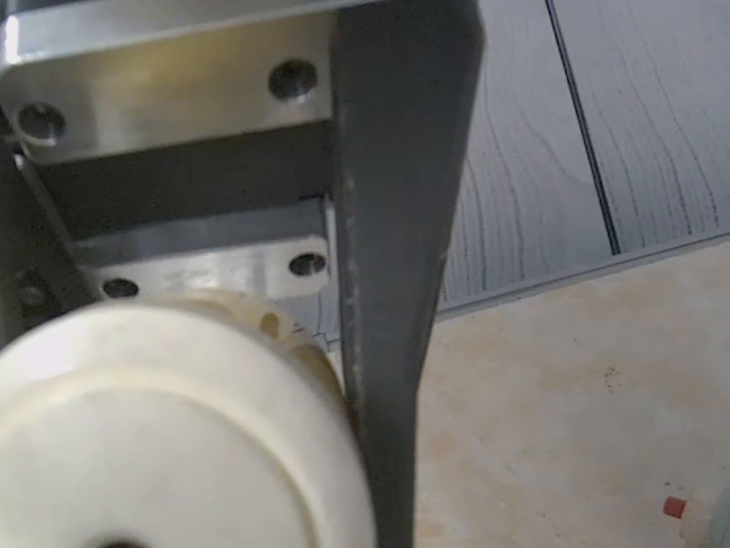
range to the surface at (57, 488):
6.8 centimeters
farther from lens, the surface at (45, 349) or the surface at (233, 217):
the surface at (233, 217)
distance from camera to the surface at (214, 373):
7.0 centimeters
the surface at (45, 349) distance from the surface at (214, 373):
1.7 centimeters
